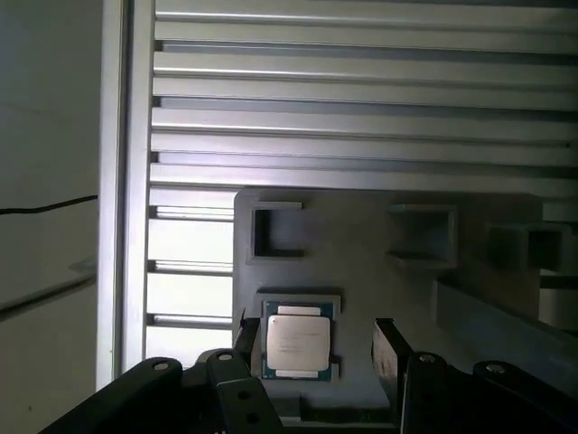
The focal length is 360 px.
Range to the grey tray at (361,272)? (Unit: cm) 25.1 cm
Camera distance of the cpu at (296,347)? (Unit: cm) 23.8 cm
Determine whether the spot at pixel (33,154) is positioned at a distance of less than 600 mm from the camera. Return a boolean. false
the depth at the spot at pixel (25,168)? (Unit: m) 1.106 m
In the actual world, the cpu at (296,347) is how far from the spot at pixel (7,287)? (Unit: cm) 126.9 cm
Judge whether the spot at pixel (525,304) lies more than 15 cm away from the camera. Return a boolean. true
